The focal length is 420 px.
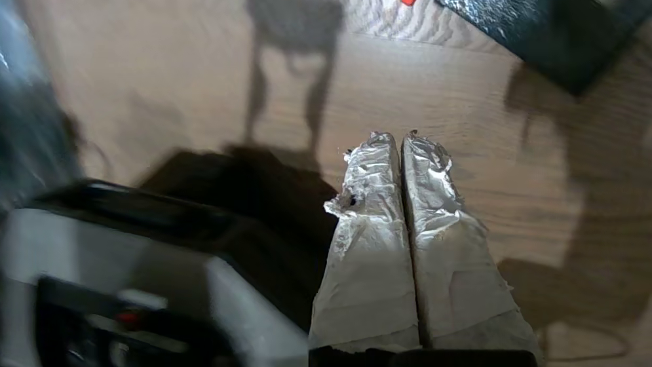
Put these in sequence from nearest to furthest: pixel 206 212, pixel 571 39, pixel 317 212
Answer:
pixel 571 39
pixel 206 212
pixel 317 212

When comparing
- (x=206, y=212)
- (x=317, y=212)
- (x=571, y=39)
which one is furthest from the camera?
(x=317, y=212)

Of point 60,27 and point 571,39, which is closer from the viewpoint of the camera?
point 571,39

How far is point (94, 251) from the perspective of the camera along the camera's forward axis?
47.0 cm

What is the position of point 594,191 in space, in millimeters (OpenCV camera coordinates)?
(355, 11, 525)

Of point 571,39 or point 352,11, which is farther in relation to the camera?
point 352,11

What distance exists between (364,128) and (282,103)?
125 mm

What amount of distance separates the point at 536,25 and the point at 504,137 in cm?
21.3

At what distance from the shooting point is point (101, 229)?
453 millimetres

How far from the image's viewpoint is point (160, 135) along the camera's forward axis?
0.710m

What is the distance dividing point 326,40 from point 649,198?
0.471m

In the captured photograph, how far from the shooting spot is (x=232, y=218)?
0.483 m

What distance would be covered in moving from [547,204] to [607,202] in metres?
0.075

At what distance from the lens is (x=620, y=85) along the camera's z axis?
465 millimetres

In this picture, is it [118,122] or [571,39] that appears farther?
[118,122]

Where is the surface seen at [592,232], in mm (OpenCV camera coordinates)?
(367, 69, 548)

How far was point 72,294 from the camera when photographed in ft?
1.686

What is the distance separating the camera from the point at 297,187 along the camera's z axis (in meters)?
0.668

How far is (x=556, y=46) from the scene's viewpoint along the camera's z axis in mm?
346

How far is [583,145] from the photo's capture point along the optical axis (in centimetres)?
50.7

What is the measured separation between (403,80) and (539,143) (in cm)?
19.6

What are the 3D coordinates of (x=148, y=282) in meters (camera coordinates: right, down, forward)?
(-0.187, 0.104, 0.463)

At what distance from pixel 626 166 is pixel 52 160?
90.2 centimetres
